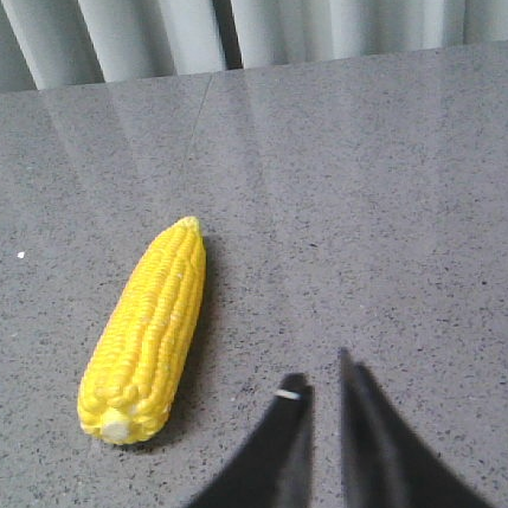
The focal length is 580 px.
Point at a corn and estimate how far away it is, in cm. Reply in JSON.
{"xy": [130, 378], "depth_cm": 29.4}
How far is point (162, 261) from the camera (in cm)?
36.6
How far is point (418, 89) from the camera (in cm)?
62.7
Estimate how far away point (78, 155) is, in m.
0.59
